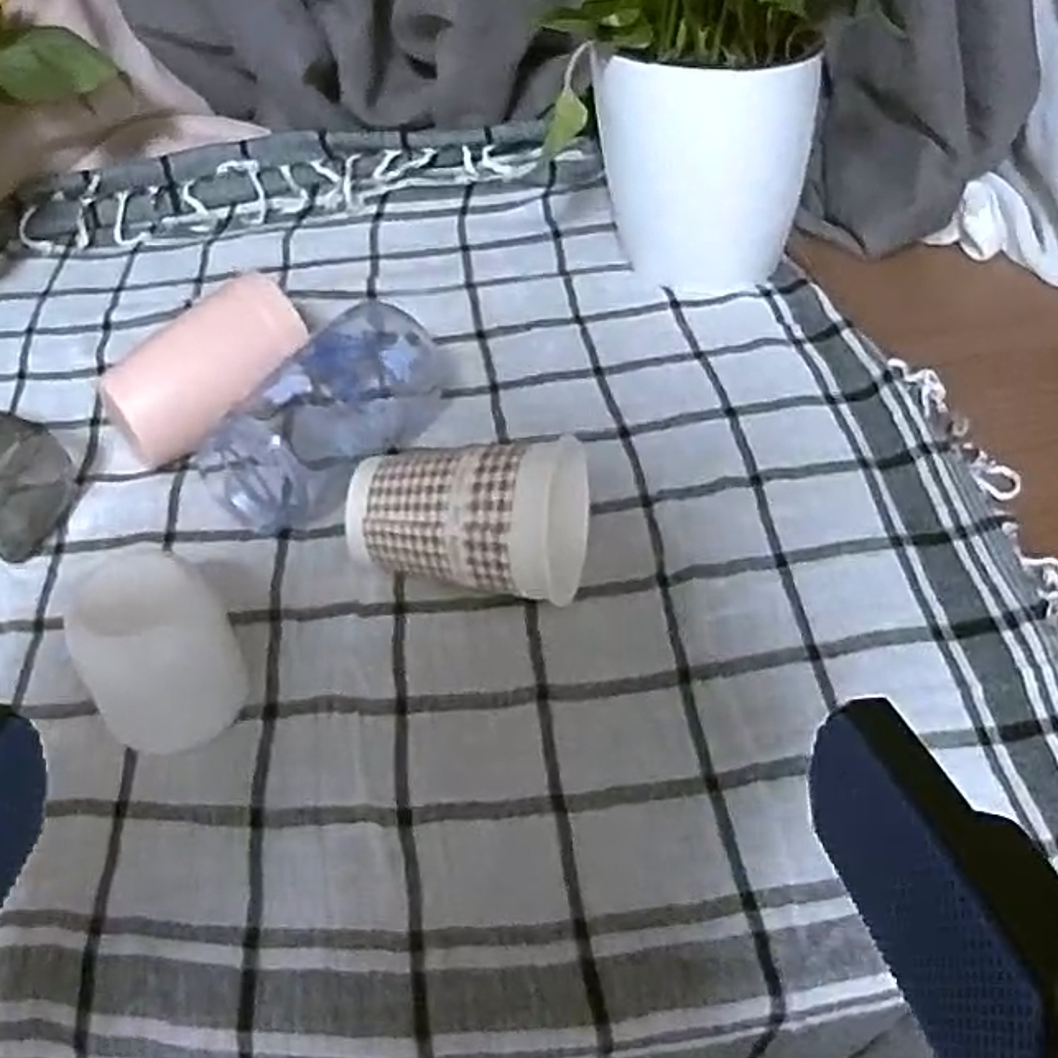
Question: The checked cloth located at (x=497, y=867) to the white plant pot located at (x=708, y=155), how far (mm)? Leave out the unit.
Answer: 395

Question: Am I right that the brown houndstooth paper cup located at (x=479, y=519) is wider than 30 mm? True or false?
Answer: true

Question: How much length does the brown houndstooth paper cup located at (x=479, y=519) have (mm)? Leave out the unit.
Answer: 102

